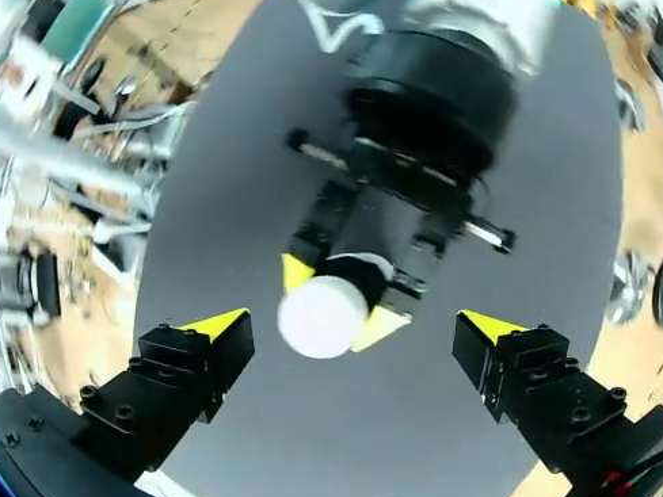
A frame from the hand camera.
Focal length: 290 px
From where the picture was taken, the white cap located at (324, 318) is about 0.135 metres away.
The camera sees the point at (151, 77) at a depth of 1.528 metres.
Depth-wise, of the point at (445, 67) and the point at (254, 267), the nearer is the point at (445, 67).
The point at (254, 267) lies at a distance from the point at (445, 67) of about 0.333 metres.
